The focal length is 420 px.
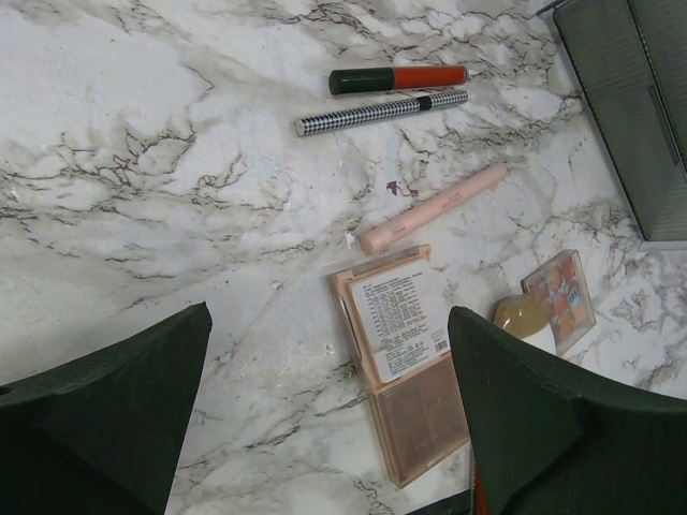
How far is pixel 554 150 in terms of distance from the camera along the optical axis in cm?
35.0

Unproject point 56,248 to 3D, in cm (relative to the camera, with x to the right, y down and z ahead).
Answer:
(-12.2, -0.6, 17.5)

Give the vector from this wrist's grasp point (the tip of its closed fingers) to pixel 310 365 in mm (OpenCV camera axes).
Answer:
(-13, 38, 86)

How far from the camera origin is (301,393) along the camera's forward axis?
0.759 feet

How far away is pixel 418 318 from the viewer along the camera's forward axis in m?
0.249

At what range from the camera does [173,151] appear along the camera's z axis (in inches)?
7.81

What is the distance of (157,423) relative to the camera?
10.8cm

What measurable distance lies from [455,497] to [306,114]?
0.271 metres

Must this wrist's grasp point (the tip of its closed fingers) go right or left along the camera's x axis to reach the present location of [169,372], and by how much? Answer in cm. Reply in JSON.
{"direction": "left", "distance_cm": 4.2}

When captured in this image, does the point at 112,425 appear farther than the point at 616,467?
Yes

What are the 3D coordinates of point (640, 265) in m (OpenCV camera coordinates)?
(0.298, 0.003, 0.422)

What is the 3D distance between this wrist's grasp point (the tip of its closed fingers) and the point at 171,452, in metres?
0.063

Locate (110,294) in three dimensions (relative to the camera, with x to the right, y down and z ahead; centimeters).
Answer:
(-10.5, 1.4, 18.5)

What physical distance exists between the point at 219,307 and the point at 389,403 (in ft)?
0.380

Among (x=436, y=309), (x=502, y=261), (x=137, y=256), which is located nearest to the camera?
(x=137, y=256)

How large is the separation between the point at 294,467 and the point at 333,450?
2.4 centimetres

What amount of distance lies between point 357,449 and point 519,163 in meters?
0.240

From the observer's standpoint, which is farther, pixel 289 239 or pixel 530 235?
pixel 530 235

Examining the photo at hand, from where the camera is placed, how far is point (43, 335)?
172mm

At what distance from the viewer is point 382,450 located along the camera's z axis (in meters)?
0.256

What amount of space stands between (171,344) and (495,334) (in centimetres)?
8.9

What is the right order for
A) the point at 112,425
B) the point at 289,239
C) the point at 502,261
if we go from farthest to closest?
1. the point at 502,261
2. the point at 289,239
3. the point at 112,425

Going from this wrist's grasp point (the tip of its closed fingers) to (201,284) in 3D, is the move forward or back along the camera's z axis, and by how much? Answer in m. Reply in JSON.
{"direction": "forward", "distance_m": 0.056}

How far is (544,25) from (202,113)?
0.300 m

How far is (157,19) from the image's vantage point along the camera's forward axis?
19.5 centimetres

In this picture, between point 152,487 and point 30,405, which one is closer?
point 30,405

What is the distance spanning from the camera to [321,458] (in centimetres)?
23.8
